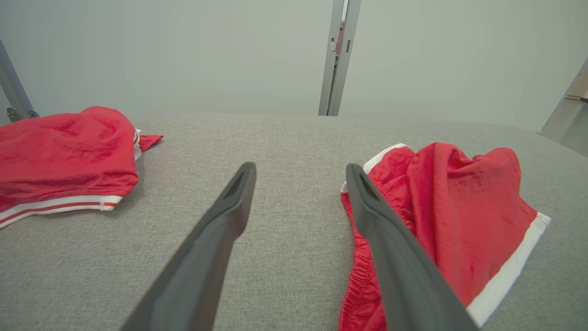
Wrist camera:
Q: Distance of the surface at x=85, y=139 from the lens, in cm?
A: About 24.3 cm.
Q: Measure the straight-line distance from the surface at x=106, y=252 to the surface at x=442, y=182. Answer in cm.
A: About 31.3 cm.
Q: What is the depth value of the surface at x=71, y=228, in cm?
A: About 21.0 cm.
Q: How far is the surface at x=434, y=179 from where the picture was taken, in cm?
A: About 21.4 cm.
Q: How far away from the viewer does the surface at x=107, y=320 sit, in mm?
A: About 156 mm.
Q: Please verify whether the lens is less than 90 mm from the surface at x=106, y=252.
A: No.
